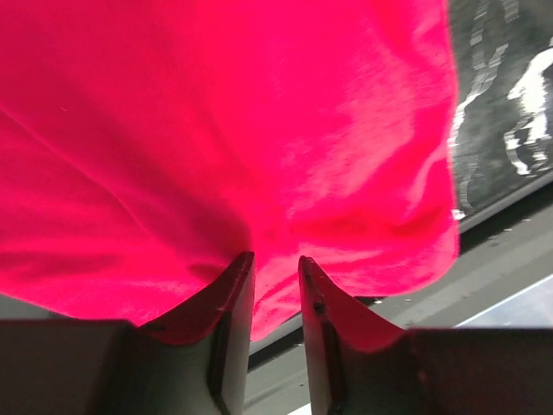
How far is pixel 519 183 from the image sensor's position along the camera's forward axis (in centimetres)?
20.1

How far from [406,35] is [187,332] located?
0.102 meters

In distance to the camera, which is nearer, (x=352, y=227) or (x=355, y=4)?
(x=355, y=4)

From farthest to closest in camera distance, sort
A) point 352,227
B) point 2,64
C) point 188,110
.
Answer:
point 352,227, point 188,110, point 2,64

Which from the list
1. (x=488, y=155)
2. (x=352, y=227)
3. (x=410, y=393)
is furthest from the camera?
(x=488, y=155)

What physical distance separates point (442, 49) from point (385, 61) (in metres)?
0.019

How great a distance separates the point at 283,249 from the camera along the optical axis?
0.503 ft

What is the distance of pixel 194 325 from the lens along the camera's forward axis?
76 millimetres

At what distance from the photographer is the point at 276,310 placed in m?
0.176

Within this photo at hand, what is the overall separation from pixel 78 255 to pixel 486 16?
163 mm

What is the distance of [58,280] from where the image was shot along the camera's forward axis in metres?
0.132

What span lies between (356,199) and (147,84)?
0.088m

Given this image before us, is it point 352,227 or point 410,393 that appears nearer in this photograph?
point 410,393

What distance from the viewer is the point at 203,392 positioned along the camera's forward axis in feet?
0.182

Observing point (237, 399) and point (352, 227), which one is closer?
point (237, 399)

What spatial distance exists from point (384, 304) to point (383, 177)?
0.135m

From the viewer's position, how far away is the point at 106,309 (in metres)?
0.151

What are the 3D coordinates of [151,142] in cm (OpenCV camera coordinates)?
(-3.7, -1.9, 11.0)

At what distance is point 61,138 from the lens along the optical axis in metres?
0.101

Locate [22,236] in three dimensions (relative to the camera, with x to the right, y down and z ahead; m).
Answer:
(-0.082, 0.010, 0.118)

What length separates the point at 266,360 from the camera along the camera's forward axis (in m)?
0.254

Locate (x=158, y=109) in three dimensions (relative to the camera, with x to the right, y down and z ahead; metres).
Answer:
(-0.034, -0.028, 0.105)
